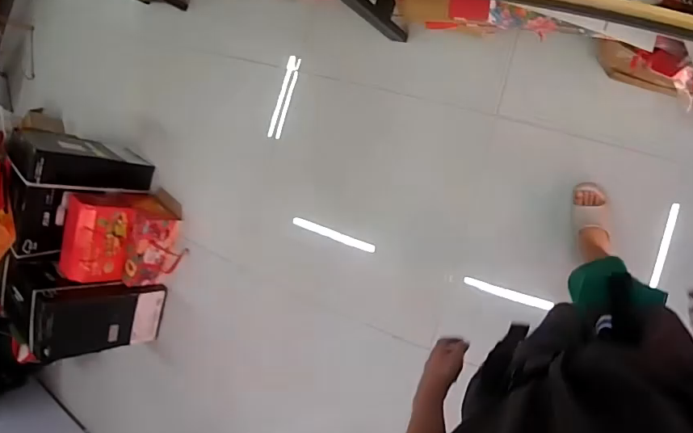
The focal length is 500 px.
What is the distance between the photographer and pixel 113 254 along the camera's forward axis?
74.20 inches

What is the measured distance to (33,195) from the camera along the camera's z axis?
1.677 meters

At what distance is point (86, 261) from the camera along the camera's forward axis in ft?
5.865

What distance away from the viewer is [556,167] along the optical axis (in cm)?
165.0

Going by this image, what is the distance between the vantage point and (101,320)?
1.848m
